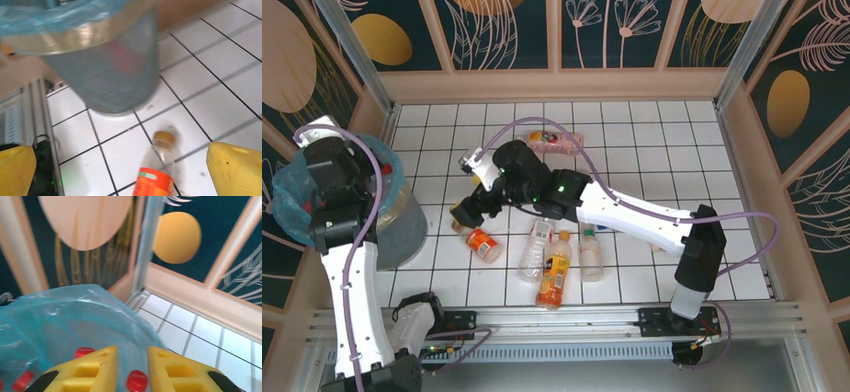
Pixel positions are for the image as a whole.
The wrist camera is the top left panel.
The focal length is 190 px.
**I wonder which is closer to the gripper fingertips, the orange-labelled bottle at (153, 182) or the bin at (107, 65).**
the bin

